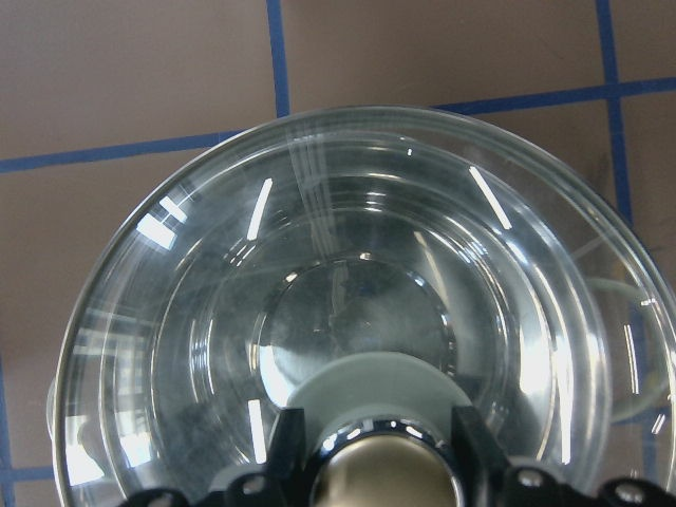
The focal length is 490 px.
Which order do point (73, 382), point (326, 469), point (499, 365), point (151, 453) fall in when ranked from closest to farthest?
point (326, 469) → point (73, 382) → point (151, 453) → point (499, 365)

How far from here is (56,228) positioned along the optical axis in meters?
0.36

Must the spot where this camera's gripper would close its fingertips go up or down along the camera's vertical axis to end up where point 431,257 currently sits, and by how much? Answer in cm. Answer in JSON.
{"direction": "up", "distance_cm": 5.7}

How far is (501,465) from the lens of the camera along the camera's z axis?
118mm

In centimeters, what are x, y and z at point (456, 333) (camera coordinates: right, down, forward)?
(5.9, 4.4, 25.6)

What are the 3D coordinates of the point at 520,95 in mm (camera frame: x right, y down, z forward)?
(125, -110, 347)

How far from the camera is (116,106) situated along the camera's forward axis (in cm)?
35.9

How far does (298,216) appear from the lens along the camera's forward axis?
23.9cm

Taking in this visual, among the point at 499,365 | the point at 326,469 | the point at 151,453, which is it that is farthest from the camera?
the point at 499,365

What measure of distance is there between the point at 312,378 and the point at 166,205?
10.2 centimetres

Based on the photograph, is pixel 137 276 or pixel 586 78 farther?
pixel 586 78

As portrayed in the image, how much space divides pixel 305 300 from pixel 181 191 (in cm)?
9.2

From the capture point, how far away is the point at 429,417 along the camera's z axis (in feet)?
0.49

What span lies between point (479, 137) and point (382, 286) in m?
0.10

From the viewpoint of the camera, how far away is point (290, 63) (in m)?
0.35

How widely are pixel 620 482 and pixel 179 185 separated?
18.2 centimetres

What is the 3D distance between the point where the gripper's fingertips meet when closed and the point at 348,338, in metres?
0.11

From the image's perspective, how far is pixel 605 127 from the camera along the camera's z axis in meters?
0.34

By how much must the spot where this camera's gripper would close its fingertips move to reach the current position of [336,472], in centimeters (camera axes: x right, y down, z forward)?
(-1.3, -0.1, -3.1)

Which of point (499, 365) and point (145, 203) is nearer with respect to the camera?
point (145, 203)

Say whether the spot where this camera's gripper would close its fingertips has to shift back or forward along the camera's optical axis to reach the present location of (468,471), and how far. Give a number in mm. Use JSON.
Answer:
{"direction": "back", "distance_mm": 27}

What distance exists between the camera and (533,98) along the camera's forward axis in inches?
13.66

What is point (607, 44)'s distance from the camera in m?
0.34

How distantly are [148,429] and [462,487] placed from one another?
151 mm

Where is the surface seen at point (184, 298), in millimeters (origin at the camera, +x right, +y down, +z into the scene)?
(-76, 23, 233)

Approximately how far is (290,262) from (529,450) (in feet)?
0.49

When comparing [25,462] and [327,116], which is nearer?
[327,116]
